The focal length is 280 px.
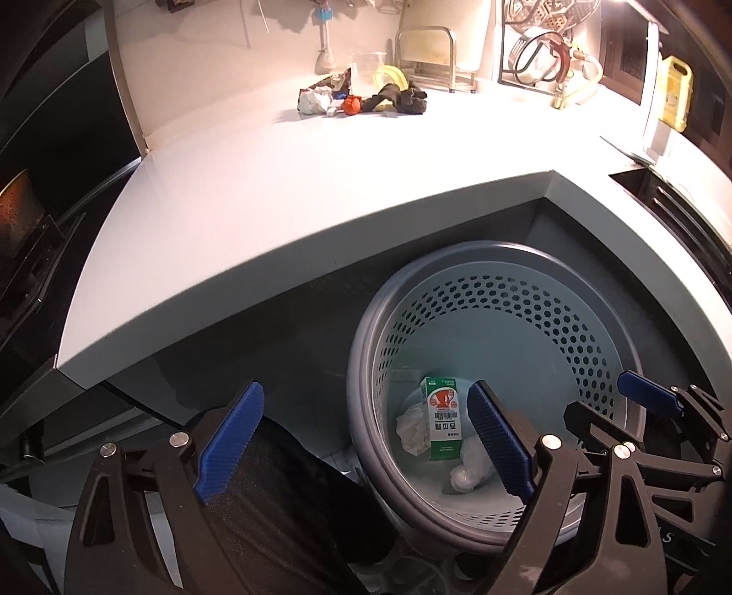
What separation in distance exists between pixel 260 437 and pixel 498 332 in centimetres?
29.3

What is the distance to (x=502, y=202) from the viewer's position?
220mm

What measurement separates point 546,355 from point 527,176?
8.22 inches

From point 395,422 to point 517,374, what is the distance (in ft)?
0.613

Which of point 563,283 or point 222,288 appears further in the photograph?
point 563,283

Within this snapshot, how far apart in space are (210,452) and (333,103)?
42.9 cm

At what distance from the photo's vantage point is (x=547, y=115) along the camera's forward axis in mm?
422

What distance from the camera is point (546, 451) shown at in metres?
0.062

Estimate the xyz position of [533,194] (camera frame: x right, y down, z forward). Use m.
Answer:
(0.173, -0.115, 0.235)

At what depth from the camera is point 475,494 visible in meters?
0.301

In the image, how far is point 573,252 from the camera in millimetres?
258

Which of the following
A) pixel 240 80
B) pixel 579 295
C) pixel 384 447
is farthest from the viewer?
pixel 240 80

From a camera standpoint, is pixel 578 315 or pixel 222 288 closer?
pixel 222 288

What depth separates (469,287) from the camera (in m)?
0.279

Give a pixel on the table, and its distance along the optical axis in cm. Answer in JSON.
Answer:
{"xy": [284, 192], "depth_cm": 19.2}

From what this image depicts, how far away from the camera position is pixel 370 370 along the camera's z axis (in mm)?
186

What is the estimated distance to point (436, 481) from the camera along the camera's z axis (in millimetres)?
320

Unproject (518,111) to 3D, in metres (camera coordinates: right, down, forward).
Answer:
(0.302, -0.387, 0.394)
